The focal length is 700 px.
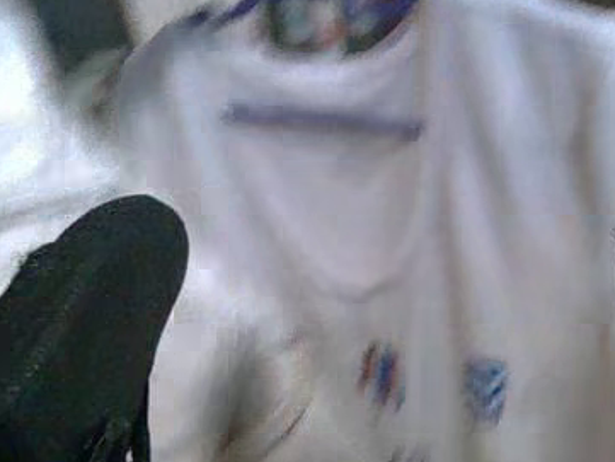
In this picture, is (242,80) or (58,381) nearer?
(58,381)

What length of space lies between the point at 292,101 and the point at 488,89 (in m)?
0.118

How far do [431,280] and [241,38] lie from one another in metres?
0.179

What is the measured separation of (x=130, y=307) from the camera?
0.286 ft

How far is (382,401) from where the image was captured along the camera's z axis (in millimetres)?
486

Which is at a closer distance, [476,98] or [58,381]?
[58,381]

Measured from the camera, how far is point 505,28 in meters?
0.313

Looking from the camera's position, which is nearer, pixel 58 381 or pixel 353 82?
pixel 58 381

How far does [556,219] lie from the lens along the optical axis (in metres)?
0.356

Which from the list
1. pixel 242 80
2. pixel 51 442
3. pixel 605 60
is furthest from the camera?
pixel 242 80

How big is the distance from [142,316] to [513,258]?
12.52 inches

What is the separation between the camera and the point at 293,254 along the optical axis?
45.8 centimetres

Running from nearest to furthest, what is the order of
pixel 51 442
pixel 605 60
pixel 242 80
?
pixel 51 442 < pixel 605 60 < pixel 242 80

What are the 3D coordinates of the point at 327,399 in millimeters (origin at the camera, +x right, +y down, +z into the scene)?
(15, 121, 511)

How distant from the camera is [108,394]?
8.0 centimetres

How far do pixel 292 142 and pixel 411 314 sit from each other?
0.130 metres

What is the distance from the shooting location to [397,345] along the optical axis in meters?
0.455

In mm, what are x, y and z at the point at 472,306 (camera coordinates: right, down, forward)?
(97, 44, 405)

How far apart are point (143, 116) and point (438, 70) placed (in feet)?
0.590

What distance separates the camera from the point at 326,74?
1.249 ft

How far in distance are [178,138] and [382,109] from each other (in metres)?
0.126

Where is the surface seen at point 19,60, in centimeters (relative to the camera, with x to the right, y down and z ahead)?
(-9.8, -5.8, 23.7)

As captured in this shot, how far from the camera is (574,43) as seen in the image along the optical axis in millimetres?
301
